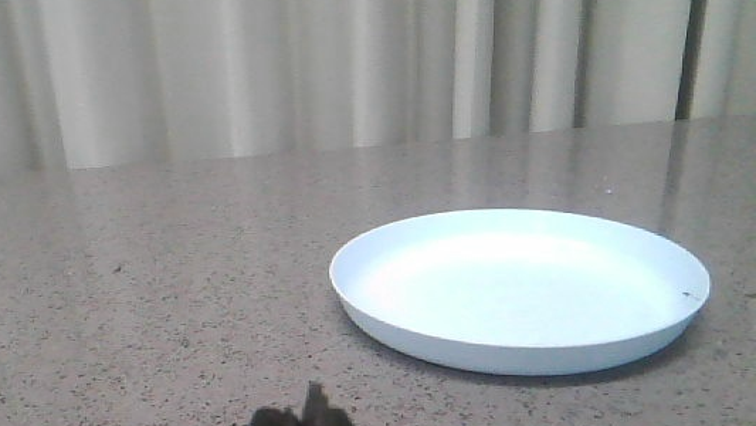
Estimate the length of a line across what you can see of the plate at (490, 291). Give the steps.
Real size: about 17.4 cm
Edges: (336, 291), (708, 291)
Size in the image = 708 - 336 = 372 px
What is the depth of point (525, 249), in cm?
42.9
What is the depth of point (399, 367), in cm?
31.2
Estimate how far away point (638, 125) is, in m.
0.732
